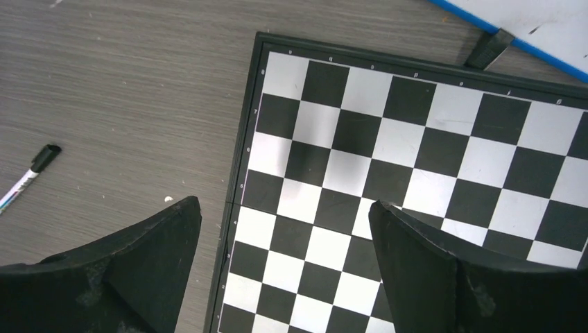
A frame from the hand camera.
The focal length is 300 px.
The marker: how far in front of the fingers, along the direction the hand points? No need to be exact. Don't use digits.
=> Fifteen centimetres.
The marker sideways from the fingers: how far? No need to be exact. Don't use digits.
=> Left twenty-seven centimetres.
